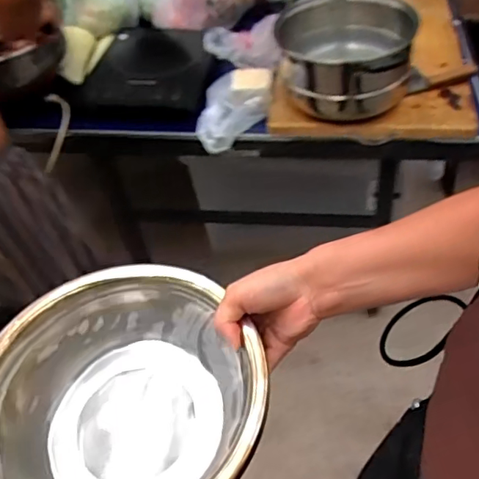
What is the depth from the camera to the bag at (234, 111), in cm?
113.0
